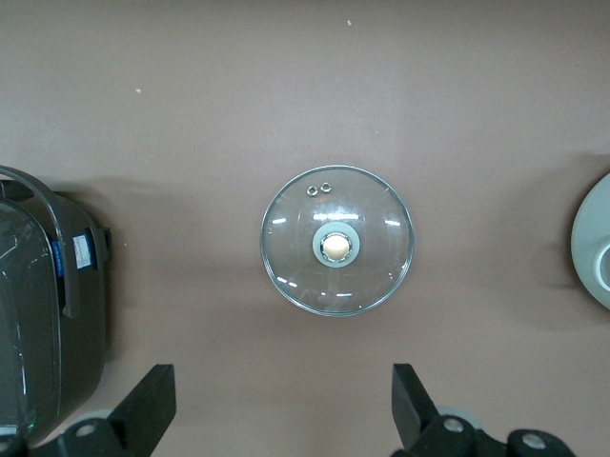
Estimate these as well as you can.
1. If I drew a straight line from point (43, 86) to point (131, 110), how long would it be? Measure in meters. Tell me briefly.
Best guess: 0.146 m.
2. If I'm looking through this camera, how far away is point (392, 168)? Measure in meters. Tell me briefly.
Approximately 0.567 m.
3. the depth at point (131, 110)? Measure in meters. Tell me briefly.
0.576 m.
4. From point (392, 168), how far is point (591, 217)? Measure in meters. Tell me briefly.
Roughly 0.290 m.
